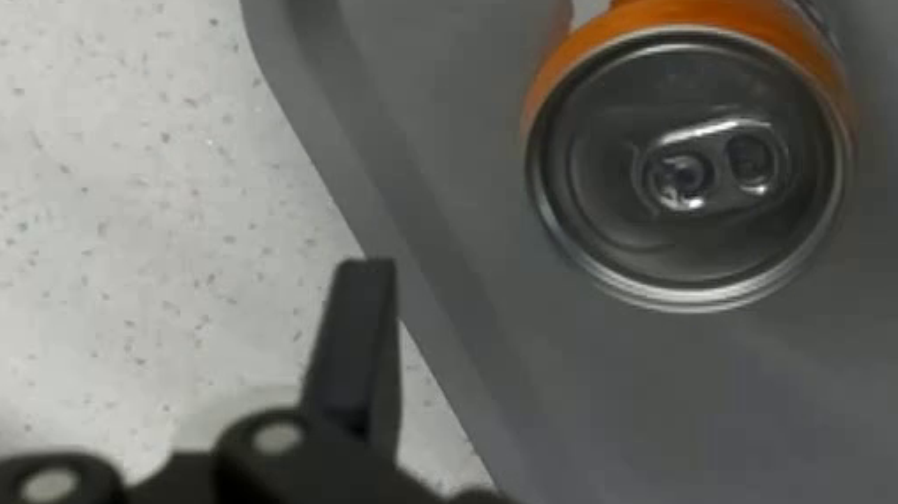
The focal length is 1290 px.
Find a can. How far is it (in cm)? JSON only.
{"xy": [692, 99], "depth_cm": 20.7}
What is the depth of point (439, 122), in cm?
33.3
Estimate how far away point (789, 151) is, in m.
0.209
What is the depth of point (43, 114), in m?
0.352
